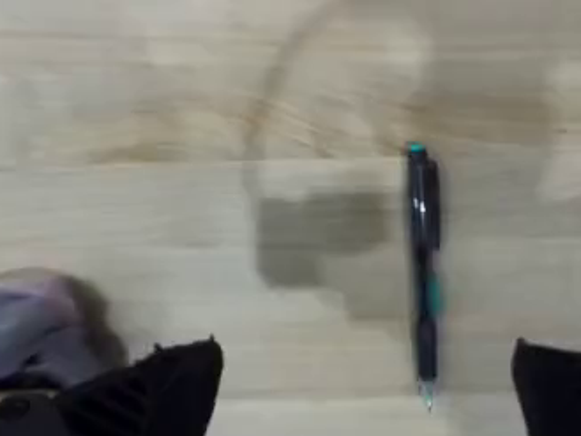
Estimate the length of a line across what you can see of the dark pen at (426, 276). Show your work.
Real span ≈ 15.0 cm
Endpoints: (421, 145), (432, 408)
Apparent span = √((432 − 421)² + (408 − 145)²) = 263 px
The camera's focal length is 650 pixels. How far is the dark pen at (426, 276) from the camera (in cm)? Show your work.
Distance = focal length × real span ÷ apparent span = 650 × 15.0 ÷ 263 = 37.1 cm
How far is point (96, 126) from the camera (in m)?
0.34
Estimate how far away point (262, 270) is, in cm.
35.7
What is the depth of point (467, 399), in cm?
37.9
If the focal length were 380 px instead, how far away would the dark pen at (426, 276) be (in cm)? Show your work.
Distance = focal length × real span ÷ apparent span = 380 × 15.0 ÷ 263 = 21.7 cm
